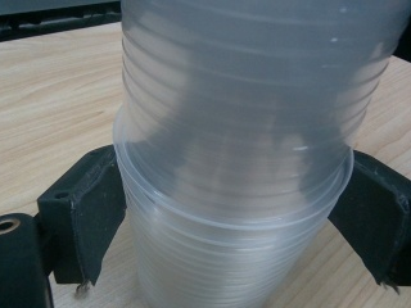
Query: Order the wider bottom cup at pixel (229,257) and the spot at (379,157) by distance to the camera: which is closest?
Result: the wider bottom cup at pixel (229,257)
Query: Not the pixel distance, the real one: how far is the spot at (39,224) from the wider bottom cup at pixel (229,257)?
Result: around 49 millimeters
Query: what depth is the spot at (39,224) at
Result: around 66 millimeters
Query: How much distance lies between the spot at (379,157) and the spot at (103,140), point to point?
Result: around 229 millimeters
Query: What is the distance between the camera and the spot at (103,140)?
Result: around 220 millimeters
Query: How far from the camera would you say the spot at (86,77) is?
Result: around 284 millimeters
Query: Any idea how far the spot at (64,291) is from the spot at (86,77)?
Result: around 221 millimeters
Query: Give me the depth of the spot at (194,215).
Result: around 72 millimeters
